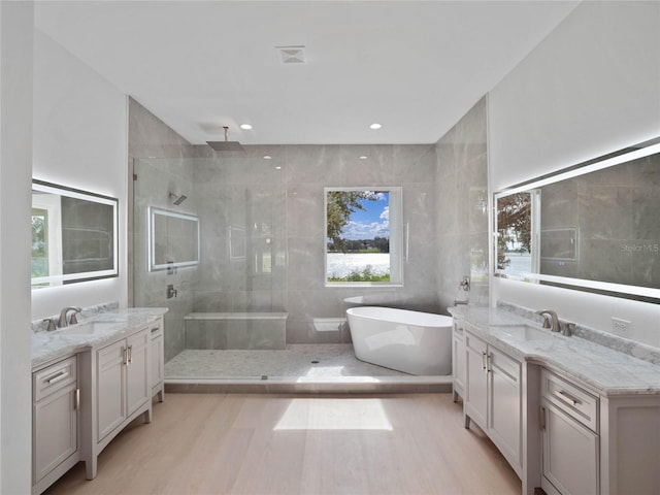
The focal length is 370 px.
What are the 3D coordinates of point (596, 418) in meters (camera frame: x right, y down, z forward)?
(1.05, 0.67, 1.48)

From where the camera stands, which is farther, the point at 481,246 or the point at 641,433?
the point at 481,246

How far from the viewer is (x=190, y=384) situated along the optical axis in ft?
11.1

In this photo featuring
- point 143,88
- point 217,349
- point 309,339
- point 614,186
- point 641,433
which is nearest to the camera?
point 641,433

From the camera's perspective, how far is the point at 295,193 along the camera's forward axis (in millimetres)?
4738

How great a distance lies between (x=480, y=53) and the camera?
261 cm

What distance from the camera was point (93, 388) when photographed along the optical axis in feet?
7.04

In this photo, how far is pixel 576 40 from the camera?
7.00ft

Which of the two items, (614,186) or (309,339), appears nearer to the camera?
(614,186)

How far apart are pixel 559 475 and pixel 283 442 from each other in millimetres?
1627

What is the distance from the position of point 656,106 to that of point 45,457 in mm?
3342

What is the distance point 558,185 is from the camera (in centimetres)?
231

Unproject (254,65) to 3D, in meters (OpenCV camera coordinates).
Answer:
(-0.57, -1.36, 2.79)

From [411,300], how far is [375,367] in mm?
1097

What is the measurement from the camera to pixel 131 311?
3072mm

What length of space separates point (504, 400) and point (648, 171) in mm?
1358

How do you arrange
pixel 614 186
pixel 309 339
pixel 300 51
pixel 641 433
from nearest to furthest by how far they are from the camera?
pixel 641 433, pixel 614 186, pixel 300 51, pixel 309 339

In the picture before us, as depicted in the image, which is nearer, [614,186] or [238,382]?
[614,186]

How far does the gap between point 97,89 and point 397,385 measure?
3.49 metres

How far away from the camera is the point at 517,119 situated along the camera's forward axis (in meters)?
2.81

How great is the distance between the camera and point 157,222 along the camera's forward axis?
12.1ft

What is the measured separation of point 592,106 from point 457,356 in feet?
6.52

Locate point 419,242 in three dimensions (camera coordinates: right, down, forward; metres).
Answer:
(1.14, -0.06, 4.77)
